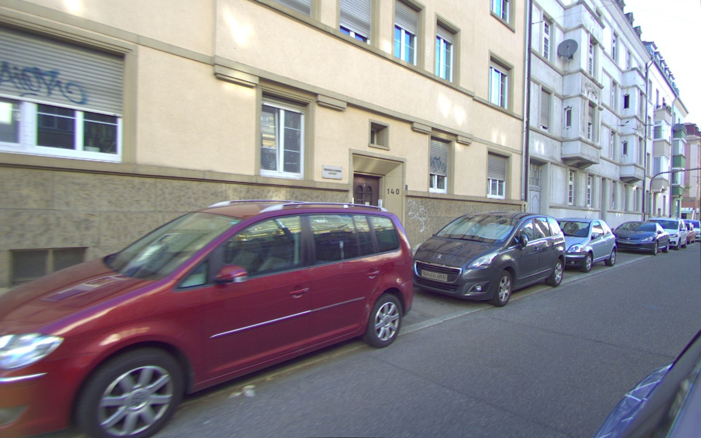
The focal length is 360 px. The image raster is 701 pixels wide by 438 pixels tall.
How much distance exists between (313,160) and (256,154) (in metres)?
1.41

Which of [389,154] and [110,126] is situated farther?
[389,154]

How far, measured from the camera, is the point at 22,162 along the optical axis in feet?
16.4

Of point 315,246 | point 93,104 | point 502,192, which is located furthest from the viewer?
point 502,192

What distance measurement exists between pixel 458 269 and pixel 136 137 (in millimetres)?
5806

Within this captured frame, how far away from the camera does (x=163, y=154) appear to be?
20.5ft

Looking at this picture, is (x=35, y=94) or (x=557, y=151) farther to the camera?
(x=557, y=151)

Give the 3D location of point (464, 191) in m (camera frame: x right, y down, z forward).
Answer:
(4.11, -0.76, 12.54)

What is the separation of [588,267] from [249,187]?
30.9 ft

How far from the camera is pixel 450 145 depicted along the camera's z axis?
12094 millimetres

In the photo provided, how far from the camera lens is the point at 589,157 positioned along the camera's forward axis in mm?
19262

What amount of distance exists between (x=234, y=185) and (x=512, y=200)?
11642 mm

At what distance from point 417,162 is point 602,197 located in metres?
18.5

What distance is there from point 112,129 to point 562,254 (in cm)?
950

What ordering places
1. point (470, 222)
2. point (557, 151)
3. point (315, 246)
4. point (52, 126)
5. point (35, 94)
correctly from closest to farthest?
1. point (315, 246)
2. point (35, 94)
3. point (470, 222)
4. point (52, 126)
5. point (557, 151)

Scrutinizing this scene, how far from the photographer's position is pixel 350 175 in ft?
29.7

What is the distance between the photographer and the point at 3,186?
16.2ft

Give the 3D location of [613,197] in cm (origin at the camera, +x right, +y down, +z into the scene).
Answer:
(1809, -113, 2450)

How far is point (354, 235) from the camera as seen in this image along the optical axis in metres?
3.98

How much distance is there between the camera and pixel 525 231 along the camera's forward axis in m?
7.09

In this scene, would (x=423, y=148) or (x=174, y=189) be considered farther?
(x=423, y=148)

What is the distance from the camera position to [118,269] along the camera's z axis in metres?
3.04

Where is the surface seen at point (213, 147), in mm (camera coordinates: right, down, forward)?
(-2495, -1225, 6835)
